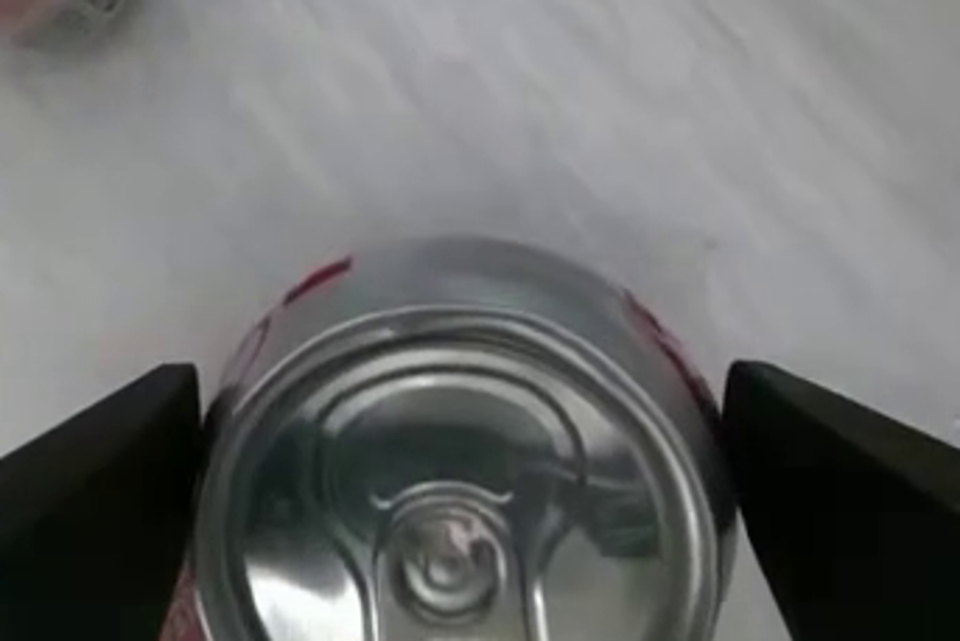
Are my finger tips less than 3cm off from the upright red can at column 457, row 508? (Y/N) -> Y.
